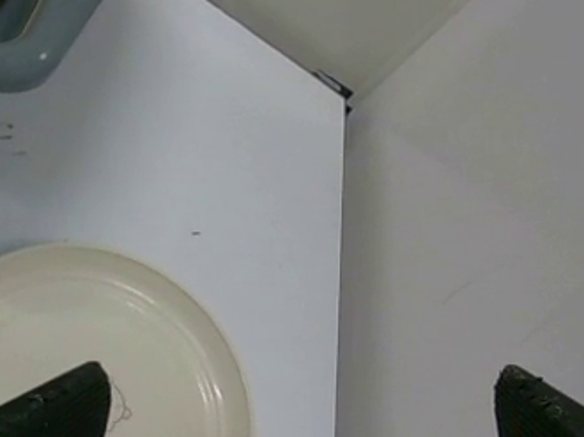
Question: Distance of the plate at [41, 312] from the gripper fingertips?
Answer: about 31.3 cm

